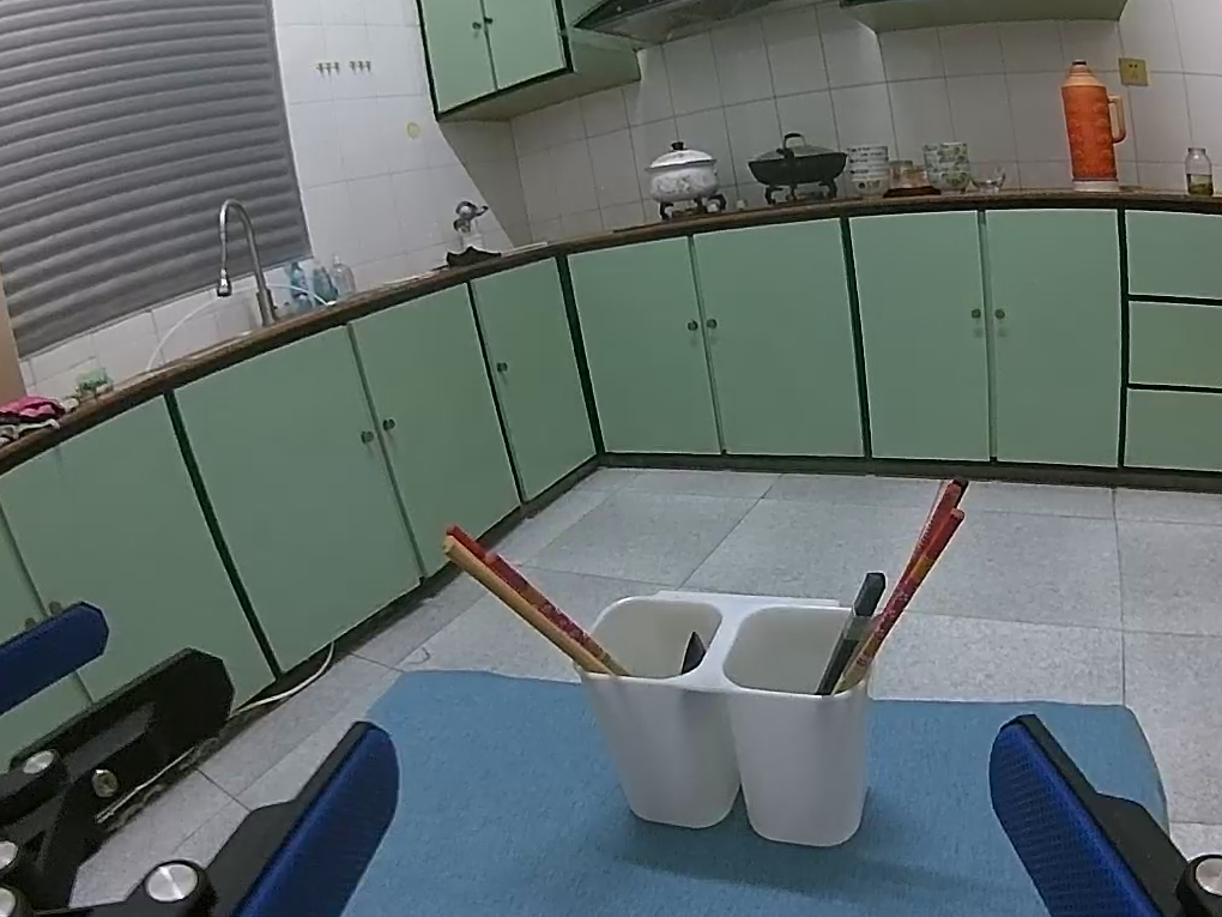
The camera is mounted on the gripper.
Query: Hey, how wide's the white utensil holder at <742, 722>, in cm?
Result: 14.0 cm
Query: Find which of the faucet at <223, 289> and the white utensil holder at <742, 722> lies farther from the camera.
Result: The faucet
